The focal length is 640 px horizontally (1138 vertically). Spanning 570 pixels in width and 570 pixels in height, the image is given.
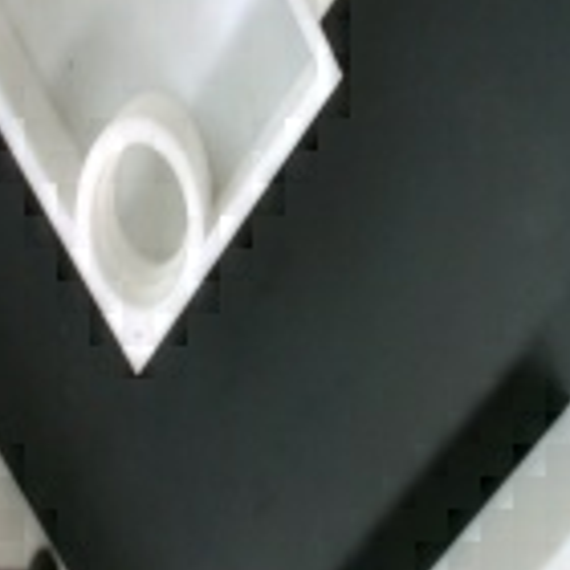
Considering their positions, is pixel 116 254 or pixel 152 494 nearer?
pixel 116 254

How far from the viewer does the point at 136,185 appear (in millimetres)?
194

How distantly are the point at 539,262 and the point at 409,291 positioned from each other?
0.135 feet

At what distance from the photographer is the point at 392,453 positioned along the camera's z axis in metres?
0.21

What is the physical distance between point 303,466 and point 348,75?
0.240ft

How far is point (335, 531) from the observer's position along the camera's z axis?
21.6 cm

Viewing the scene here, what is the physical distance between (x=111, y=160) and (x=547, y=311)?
136 mm

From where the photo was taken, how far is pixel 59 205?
0.17 meters

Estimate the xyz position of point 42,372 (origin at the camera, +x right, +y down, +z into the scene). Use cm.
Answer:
(-7.6, 1.5, 20.3)

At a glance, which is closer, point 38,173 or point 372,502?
point 38,173

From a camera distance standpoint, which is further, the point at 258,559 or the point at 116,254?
the point at 258,559

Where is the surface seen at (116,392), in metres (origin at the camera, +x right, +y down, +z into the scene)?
(-0.054, 0.019, 0.205)

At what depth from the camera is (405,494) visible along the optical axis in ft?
0.70

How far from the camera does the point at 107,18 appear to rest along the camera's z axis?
0.19 meters

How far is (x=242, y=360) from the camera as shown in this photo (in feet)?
0.67

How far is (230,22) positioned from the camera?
0.612ft

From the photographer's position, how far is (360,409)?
20.9cm

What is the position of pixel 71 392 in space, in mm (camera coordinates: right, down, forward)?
(-68, 19, 205)

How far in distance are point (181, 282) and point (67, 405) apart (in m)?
0.06

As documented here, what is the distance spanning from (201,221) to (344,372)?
0.199 ft

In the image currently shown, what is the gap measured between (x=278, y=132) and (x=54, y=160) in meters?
0.06
